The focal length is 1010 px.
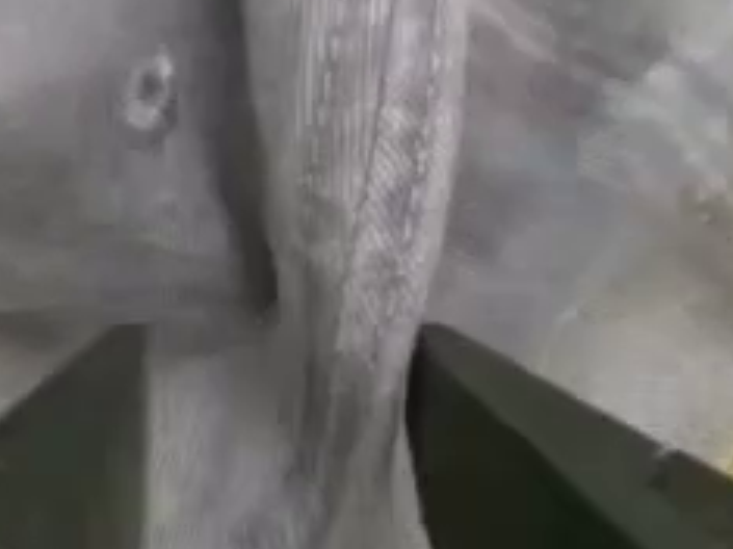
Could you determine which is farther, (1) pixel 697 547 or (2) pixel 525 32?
(2) pixel 525 32

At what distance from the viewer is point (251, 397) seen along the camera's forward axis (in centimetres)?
11.6

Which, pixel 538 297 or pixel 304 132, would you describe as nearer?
pixel 304 132

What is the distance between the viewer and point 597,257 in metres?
0.123

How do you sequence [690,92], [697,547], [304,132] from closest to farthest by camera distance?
1. [697,547]
2. [304,132]
3. [690,92]

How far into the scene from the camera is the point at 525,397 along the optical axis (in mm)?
89

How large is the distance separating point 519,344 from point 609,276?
0.54 inches

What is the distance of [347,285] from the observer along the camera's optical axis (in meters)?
0.101

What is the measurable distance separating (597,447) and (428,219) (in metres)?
0.031

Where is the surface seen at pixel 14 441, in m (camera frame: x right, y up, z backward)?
(-0.026, -0.013, -0.073)

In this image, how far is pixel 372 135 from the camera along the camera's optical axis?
0.323 ft

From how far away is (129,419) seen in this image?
8.5 centimetres

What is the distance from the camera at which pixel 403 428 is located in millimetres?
108

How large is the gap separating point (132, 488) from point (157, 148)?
3.8 centimetres

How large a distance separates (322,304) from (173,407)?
0.087 feet

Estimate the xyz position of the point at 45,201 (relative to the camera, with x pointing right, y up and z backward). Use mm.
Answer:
(-35, 8, -105)

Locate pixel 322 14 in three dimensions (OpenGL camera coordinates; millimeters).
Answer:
(-4, 25, -96)

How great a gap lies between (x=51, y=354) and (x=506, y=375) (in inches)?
2.26

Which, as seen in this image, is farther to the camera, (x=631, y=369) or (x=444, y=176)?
(x=631, y=369)

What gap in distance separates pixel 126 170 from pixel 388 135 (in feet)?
0.095

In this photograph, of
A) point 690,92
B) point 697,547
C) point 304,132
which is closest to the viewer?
point 697,547

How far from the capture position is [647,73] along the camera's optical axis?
0.120m

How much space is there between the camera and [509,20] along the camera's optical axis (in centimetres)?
12.2
